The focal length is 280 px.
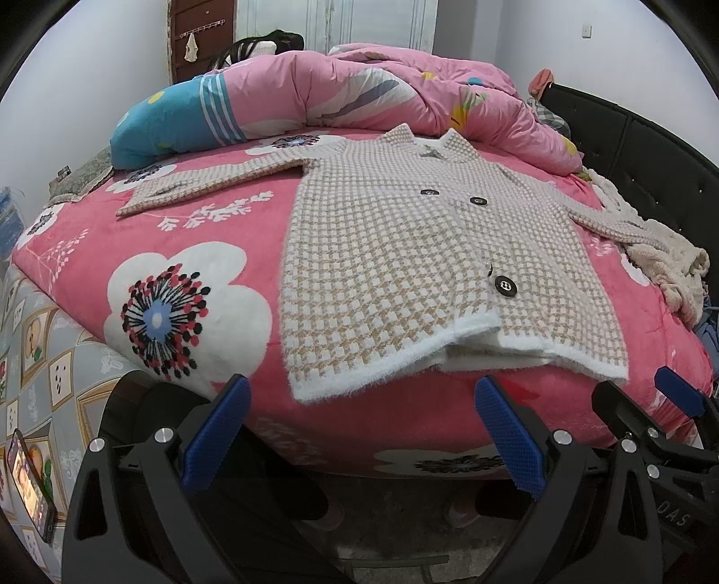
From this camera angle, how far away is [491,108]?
2.037 ft

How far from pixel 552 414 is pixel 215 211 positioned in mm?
482

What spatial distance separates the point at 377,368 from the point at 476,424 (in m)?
0.111

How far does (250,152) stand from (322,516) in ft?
2.776

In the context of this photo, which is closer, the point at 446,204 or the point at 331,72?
the point at 446,204

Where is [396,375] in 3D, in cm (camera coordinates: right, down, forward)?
(2.6, 5.4, 19.6)

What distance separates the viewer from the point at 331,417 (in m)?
0.222

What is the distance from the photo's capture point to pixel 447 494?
0.521 m

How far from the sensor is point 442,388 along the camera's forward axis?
21.0 cm

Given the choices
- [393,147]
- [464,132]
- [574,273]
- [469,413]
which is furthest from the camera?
[464,132]

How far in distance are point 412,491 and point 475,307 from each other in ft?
1.823

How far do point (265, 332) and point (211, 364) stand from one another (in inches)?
2.50

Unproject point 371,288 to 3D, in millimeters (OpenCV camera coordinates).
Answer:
(10, -11, 234)

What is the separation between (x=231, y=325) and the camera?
22.4 centimetres

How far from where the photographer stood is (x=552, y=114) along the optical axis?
90.2cm

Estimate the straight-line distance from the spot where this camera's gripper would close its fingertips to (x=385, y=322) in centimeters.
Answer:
8.7

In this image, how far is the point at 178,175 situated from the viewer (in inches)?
17.16

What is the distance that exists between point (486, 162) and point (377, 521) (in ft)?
2.727

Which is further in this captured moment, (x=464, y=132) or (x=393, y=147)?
(x=464, y=132)

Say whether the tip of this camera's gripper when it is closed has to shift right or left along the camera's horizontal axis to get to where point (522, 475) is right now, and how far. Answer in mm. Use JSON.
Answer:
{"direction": "right", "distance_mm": 55}

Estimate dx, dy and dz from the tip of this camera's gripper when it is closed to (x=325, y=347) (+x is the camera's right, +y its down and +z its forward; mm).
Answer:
(-26, 0, 76)

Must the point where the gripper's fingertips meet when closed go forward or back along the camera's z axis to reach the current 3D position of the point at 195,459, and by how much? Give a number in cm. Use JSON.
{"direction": "back", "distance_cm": 6.7}

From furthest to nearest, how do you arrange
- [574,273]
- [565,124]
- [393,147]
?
1. [565,124]
2. [393,147]
3. [574,273]

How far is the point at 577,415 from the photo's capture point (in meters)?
0.196

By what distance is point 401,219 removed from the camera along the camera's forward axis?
29.0cm

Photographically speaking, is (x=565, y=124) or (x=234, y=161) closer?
(x=234, y=161)

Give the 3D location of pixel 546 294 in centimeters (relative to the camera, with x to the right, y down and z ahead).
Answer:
(18.9, -0.7, 23.3)
